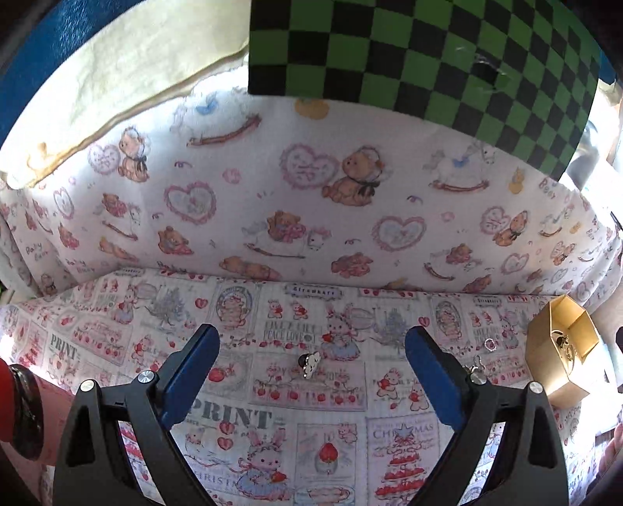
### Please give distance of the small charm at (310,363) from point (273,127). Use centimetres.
13.3 centimetres.

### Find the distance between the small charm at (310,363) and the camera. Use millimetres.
139 millimetres.

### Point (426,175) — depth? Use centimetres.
11.2 centimetres.

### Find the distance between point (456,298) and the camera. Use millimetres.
188 millimetres.

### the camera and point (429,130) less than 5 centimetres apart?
No.

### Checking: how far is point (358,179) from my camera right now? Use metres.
0.117 metres.

